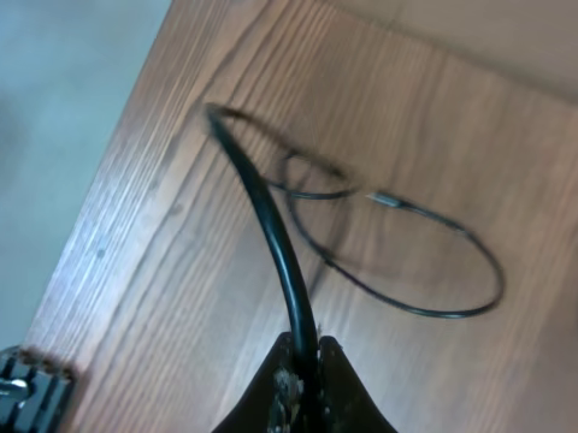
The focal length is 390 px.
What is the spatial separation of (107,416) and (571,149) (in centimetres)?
48.4

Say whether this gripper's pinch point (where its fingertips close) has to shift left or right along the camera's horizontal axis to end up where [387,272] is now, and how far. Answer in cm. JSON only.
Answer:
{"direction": "right", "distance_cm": 8.4}

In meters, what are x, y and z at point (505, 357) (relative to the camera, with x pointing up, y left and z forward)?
(-0.127, -0.194, 0.338)

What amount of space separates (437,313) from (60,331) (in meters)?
0.34

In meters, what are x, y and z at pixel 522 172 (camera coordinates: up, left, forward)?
(0.041, -0.215, 0.347)

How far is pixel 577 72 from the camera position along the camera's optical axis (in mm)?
337

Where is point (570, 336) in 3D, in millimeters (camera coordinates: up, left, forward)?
(-109, -255, 337)

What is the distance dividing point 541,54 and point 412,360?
29.7cm

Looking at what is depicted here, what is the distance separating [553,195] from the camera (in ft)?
1.13

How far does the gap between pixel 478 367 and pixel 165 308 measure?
284mm

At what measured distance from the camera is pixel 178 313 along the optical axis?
1.156ft

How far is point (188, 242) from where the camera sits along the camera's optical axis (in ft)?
1.17

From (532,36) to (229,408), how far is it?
16.87 inches

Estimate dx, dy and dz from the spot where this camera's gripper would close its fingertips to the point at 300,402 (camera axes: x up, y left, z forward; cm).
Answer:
(-0.2, 0.2, -1.9)

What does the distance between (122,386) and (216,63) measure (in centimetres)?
30.2

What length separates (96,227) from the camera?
35.9cm

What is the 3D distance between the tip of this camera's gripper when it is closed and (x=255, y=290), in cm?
26.0

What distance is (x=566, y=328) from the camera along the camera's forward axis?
1.107 feet

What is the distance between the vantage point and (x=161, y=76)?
1.198 feet

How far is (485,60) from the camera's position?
1.154 feet

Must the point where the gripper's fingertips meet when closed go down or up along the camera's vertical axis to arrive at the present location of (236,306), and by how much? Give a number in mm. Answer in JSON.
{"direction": "down", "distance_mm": 46}

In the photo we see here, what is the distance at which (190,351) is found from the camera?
35.0 centimetres
